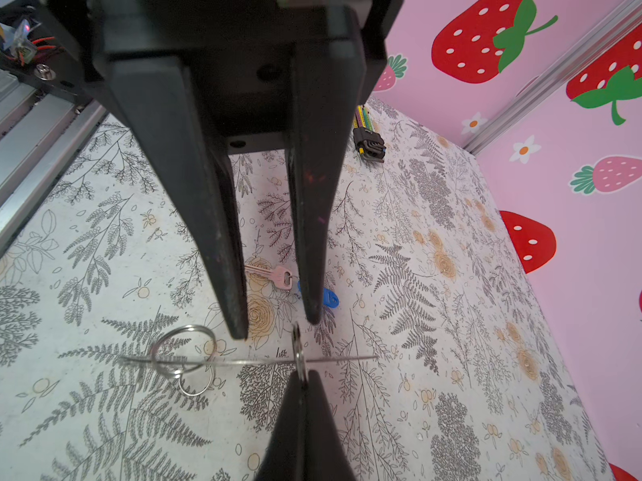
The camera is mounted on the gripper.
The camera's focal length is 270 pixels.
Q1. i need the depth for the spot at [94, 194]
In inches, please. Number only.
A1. 8.7

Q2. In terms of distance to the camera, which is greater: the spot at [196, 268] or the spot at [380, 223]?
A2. spot at [380, 223]

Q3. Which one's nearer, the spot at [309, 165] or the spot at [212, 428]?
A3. spot at [309, 165]

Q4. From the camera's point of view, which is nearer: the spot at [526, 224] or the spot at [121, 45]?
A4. spot at [121, 45]

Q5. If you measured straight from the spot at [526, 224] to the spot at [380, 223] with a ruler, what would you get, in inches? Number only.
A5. 16.3

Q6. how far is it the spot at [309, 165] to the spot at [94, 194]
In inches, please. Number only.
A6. 9.4

